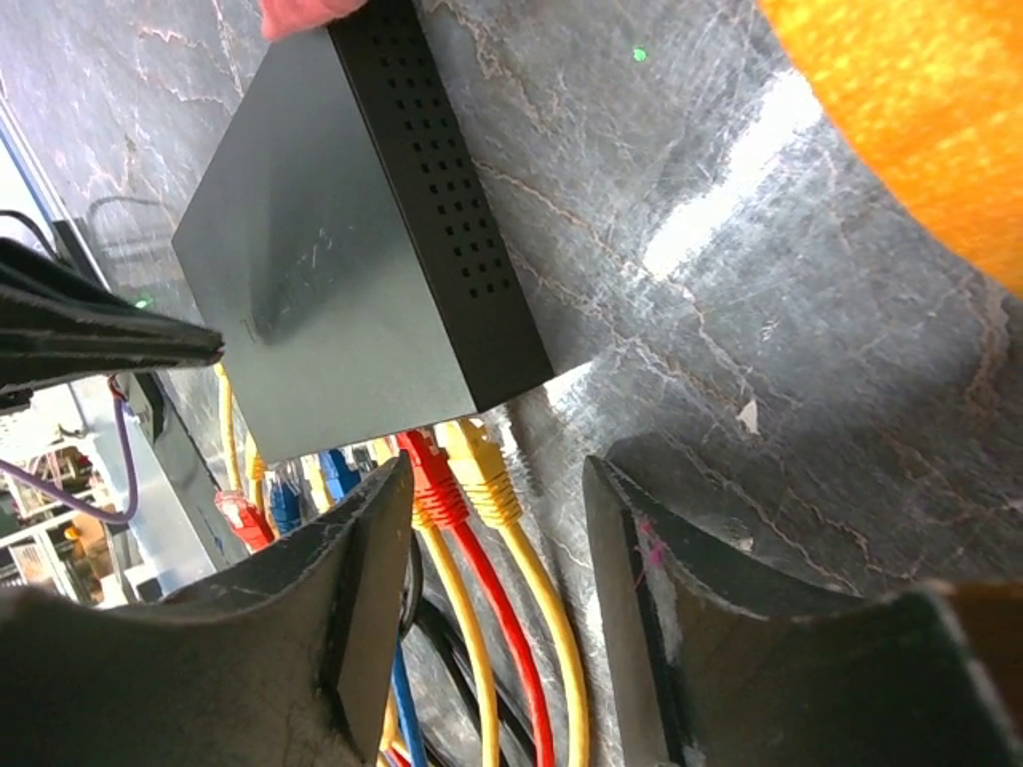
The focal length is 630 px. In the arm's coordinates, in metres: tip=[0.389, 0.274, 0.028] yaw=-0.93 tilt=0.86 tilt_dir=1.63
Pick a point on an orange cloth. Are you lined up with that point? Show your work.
Orange cloth: at (918, 79)
Going straight down, the gripper lands at: (552, 442)
Gap right in the image ~ 0.072 m
Gap up in the image ~ 0.082 m
Image right, in the arm's axes = (cos(yaw), sin(yaw)) = (cos(-0.93), sin(-0.93)) = (0.598, -0.802)
Image up, in the arm's axes = (-sin(yaw), cos(yaw)) = (0.802, 0.598)
Move = gap right * image right + gap up * image up = 0.072 * (0.598, -0.802) + 0.082 * (0.802, 0.598) = (0.109, -0.009) m
Target = tip + move = (0.389, 0.274) + (0.109, -0.009) = (0.498, 0.265) m
Length of the move = sqrt(0.109**2 + (-0.009)**2) = 0.109 m
Lined up (within 0.02 m)? 0.109 >= 0.02, so no
